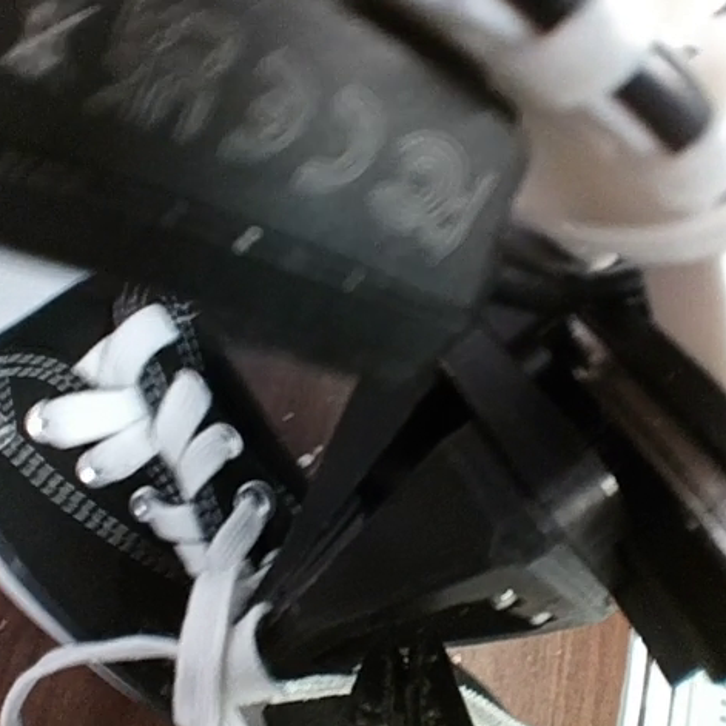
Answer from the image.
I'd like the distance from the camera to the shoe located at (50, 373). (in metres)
Roughly 0.103 metres from the viewpoint.
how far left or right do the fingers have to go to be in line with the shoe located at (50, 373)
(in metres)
Best guess: 0.084 metres to the left.
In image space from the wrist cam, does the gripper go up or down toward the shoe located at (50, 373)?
That's a move up.
